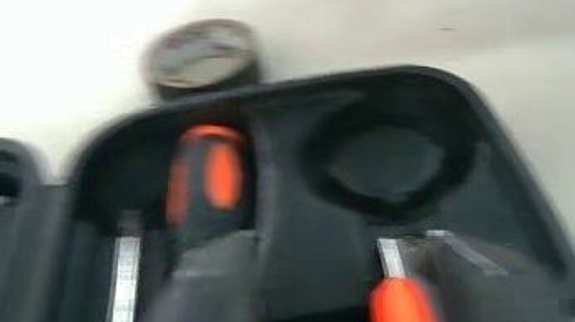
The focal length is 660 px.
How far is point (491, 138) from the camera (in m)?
0.197
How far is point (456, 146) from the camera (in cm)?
20.8
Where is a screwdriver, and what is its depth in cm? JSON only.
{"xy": [210, 201], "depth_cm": 19.9}
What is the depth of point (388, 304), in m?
0.140
